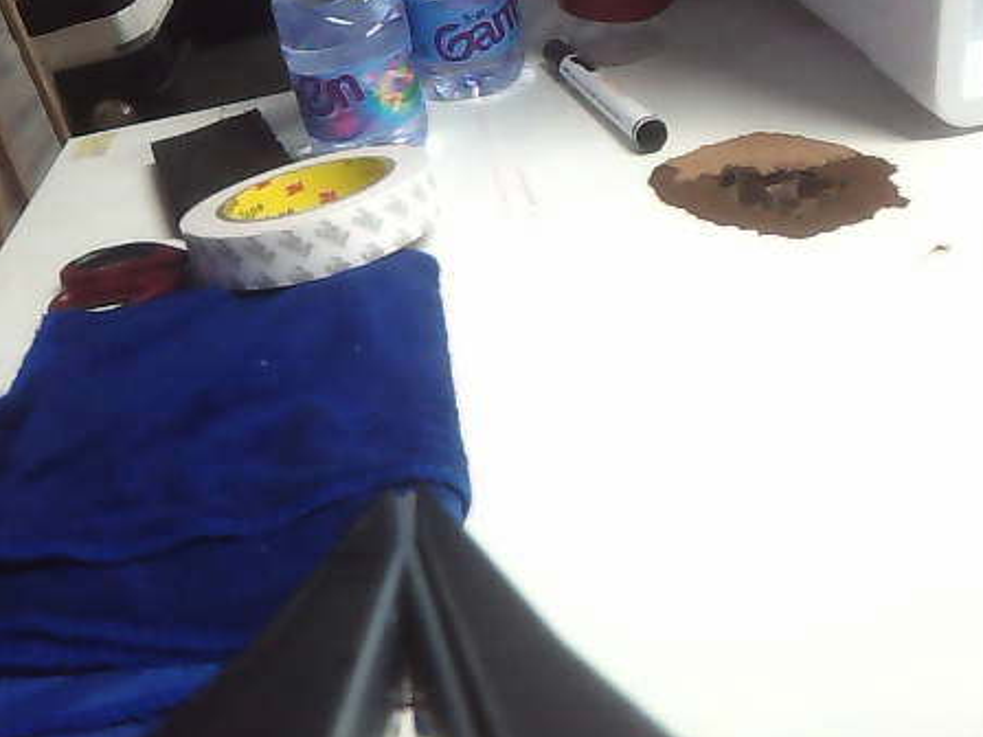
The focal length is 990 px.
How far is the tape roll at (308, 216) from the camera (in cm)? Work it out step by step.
Actual size ≈ 11.3 cm
Edges: (192, 259), (434, 178)
Apparent size = √((434 - 192)² + (259 - 178)²) = 255 px
Distance from the camera = focal length × actual size / apparent size = 990 × 11.3 / 255 = 43.9 cm
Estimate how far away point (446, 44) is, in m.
0.56
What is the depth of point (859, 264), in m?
0.37
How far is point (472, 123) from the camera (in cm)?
54.3
